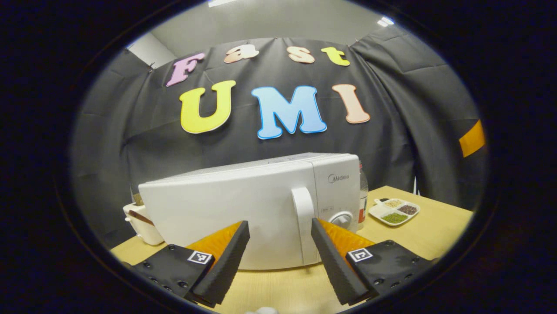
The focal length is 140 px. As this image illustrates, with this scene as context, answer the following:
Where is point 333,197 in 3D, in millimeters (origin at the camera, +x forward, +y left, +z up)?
(189, -84, -65)

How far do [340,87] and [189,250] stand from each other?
3.228ft

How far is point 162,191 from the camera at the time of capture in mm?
171

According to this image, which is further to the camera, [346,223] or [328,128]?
[328,128]

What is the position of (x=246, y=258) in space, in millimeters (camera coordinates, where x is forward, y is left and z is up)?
(183, 54, -200)

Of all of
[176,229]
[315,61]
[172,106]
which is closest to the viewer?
[176,229]

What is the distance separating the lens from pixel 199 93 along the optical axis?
2.022 ft

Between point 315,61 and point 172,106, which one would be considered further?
point 315,61

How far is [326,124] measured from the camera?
66.5 cm

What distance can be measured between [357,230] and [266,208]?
341 mm

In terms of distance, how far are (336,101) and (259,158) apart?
55.9 cm

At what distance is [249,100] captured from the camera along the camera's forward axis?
643 millimetres

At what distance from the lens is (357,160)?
0.620 ft

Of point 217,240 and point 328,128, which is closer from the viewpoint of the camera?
point 217,240

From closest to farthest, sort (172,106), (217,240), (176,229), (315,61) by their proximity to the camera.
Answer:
1. (217,240)
2. (176,229)
3. (172,106)
4. (315,61)

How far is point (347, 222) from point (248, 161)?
51.2 centimetres

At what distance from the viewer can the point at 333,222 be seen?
0.19 m

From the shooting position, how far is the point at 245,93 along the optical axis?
646 millimetres

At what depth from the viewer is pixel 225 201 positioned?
7.00 inches

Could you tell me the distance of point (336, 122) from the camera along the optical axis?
2.193ft

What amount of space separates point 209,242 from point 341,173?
19.2 cm

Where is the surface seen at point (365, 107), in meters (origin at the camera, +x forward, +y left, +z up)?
(0.680, -0.545, 0.362)

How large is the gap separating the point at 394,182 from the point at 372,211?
476 mm
